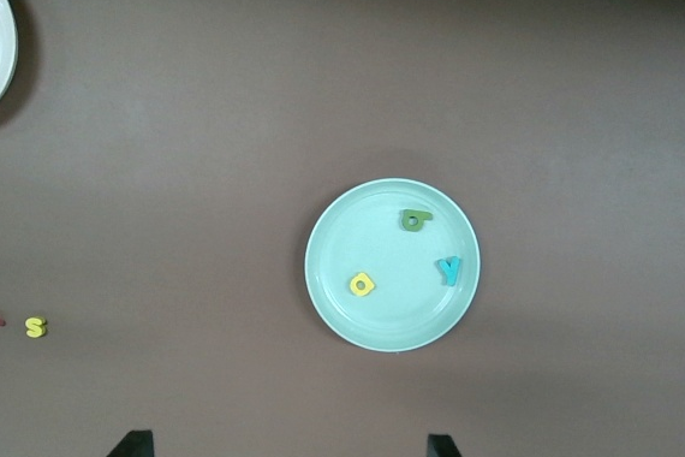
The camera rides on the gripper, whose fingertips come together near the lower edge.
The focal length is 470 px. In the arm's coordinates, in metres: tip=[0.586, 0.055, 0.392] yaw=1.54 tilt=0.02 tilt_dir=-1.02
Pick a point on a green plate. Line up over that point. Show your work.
Green plate: pixel (335, 274)
Going straight down, the gripper lands at: (319, 284)
Gap right in the picture ≈ 0.020 m
Gap up in the picture ≈ 0.011 m
Picture right, in the arm's axes = (cos(yaw), sin(yaw)) = (cos(1.54), sin(1.54)) = (0.031, 1.000)
Picture up, in the arm's axes = (-sin(yaw), cos(yaw)) = (-1.000, 0.031)
Move = gap right * picture right + gap up * picture up = 0.020 * (0.031, 1.000) + 0.011 * (-1.000, 0.031) = (-0.010, 0.020) m
Goal = tip + move = (0.586, 0.055) + (-0.010, 0.020) = (0.576, 0.075) m
Distance to move = sqrt((-0.010)^2 + 0.020^2) = 0.022 m
Lined up before the move (within 0.02 m)? 0.022 >= 0.02, so no
